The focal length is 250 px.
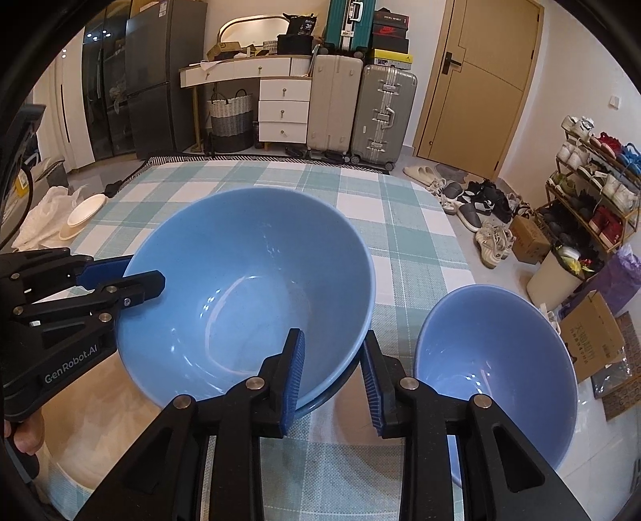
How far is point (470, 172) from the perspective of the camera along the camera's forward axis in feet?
7.422

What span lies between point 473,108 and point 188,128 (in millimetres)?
2815

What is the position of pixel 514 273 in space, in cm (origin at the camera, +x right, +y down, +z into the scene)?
(113.2, -1.7, 121.2)

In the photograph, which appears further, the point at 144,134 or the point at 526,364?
the point at 144,134

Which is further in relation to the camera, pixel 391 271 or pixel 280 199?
pixel 391 271

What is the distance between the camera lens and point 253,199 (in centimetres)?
20.4

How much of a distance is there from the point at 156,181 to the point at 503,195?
2.269m

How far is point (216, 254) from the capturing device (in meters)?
0.213

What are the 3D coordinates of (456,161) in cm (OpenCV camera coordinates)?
(135.9, -123.7, 220.8)

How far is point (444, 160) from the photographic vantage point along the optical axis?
2.236 meters

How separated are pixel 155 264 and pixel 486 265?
1471 millimetres

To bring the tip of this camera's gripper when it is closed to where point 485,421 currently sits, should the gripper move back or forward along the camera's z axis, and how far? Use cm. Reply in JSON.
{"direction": "back", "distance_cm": 7.5}

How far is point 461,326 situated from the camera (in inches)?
7.87

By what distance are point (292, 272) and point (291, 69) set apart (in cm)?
190.1

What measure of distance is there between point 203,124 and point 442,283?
2.557m

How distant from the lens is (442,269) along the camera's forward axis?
348 mm

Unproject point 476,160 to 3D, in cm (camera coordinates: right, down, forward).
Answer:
(157.8, -126.0, 211.8)

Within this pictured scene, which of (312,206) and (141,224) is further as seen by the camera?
(141,224)

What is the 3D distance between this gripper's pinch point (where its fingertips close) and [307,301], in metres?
0.085

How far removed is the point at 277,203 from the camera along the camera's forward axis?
0.203 metres

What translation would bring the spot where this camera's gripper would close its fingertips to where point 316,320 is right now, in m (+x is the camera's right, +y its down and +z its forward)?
(-0.013, -0.001, 0.064)

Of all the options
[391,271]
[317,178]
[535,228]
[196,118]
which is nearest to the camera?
[391,271]

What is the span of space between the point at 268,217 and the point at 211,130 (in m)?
2.380

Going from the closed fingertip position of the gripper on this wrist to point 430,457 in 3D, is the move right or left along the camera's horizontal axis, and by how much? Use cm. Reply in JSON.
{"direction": "right", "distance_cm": 2.4}

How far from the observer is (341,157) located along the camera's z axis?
181.7cm

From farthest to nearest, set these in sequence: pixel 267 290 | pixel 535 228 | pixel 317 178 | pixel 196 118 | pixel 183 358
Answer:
pixel 196 118 → pixel 535 228 → pixel 317 178 → pixel 267 290 → pixel 183 358

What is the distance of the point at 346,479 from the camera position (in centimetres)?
16.1
